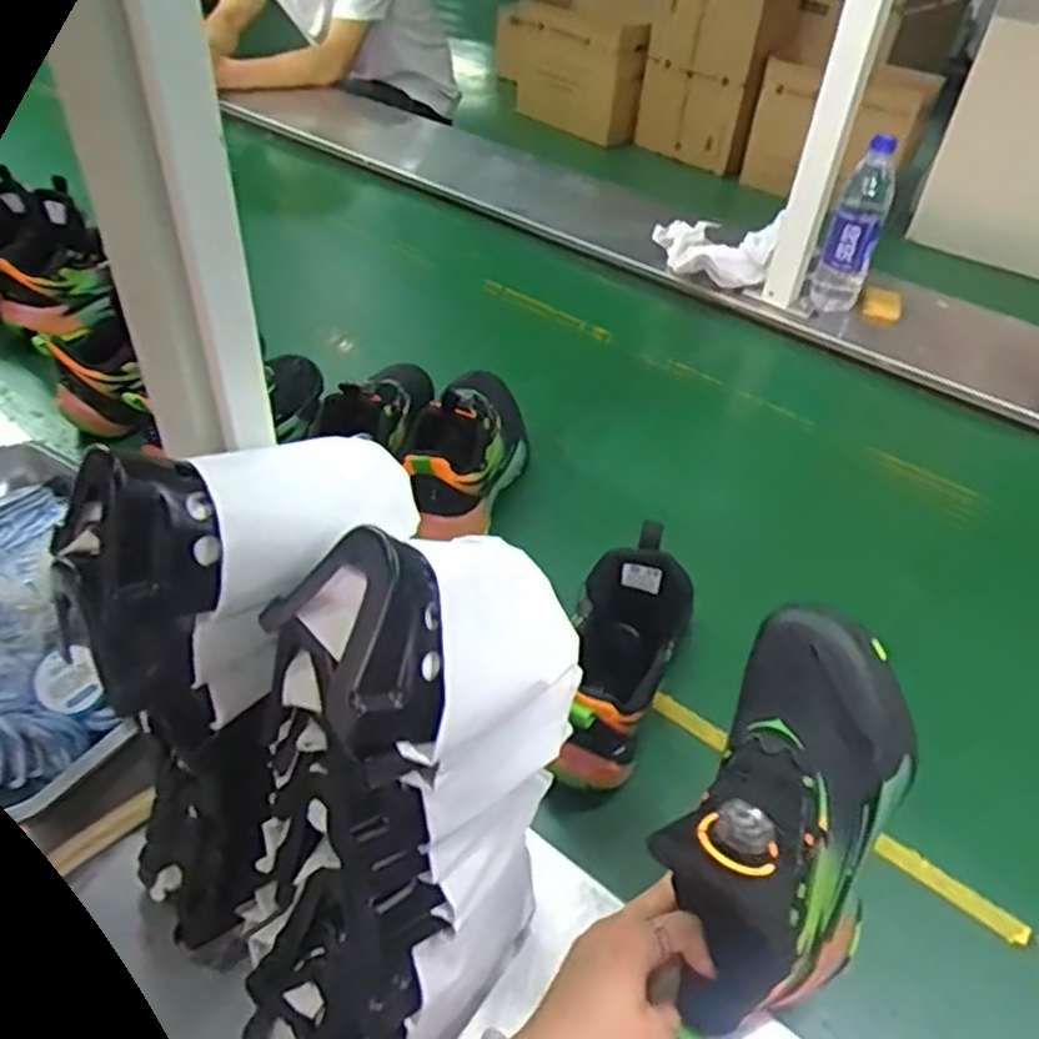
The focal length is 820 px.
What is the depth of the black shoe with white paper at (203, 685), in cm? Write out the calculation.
Edges: (396, 459), (180, 944)
True size ≈ 25.8 cm
Size in the image = √((396 − 180)² + (944 − 459)²) = 531 px
Depth = focal length × true size / size in the image = 820 × 25.8 / 531 = 39.8 cm
